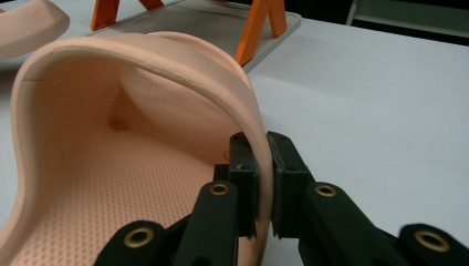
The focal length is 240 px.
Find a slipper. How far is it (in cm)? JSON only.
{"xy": [104, 173], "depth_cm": 11.8}
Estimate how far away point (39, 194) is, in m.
0.095
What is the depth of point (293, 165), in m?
0.076
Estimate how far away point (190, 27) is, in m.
0.362
